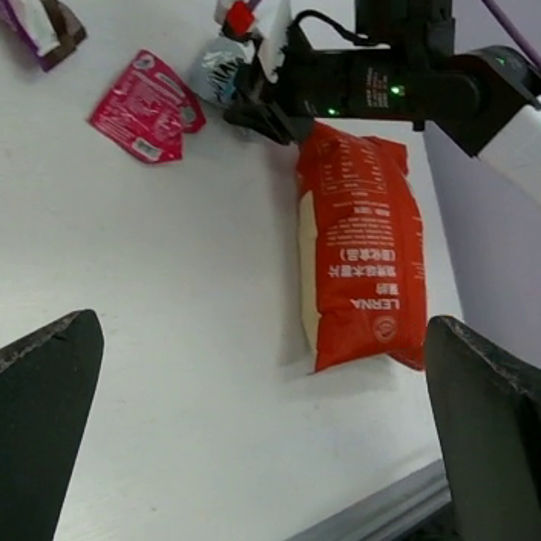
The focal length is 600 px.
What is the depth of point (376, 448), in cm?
66.1
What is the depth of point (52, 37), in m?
0.457
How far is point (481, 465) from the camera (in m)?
0.105
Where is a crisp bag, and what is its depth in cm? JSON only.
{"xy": [362, 268], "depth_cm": 58.2}
